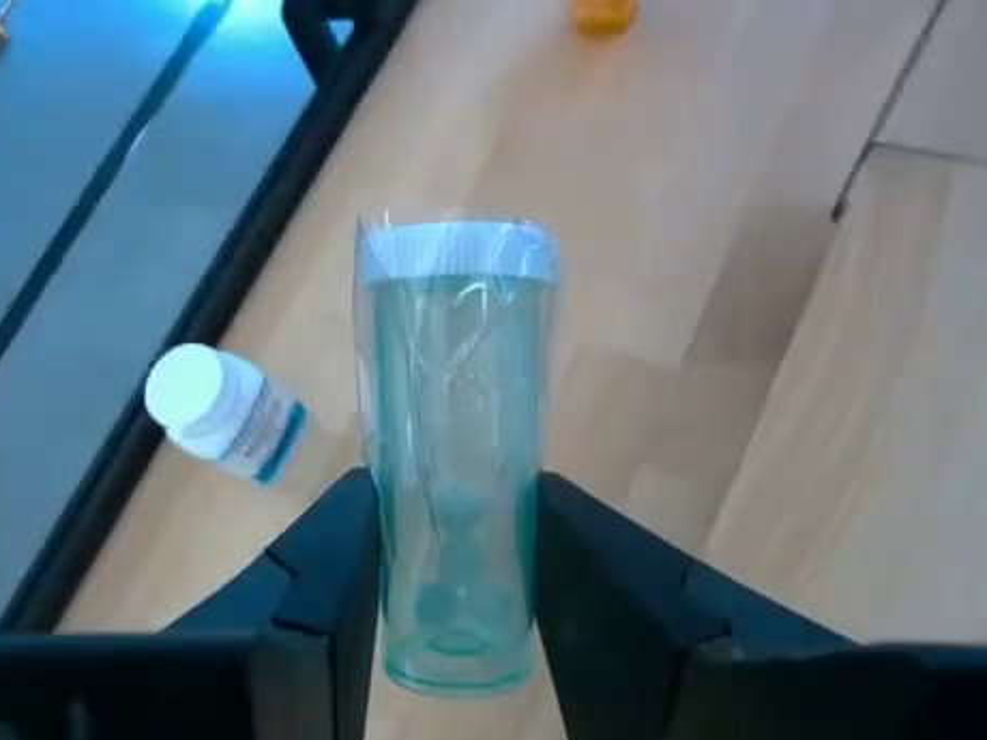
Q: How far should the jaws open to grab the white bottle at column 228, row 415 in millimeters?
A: ~48 mm
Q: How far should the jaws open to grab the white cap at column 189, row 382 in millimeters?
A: ~38 mm
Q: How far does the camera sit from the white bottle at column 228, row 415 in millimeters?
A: ~303 mm
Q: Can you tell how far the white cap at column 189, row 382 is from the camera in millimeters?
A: ~298 mm
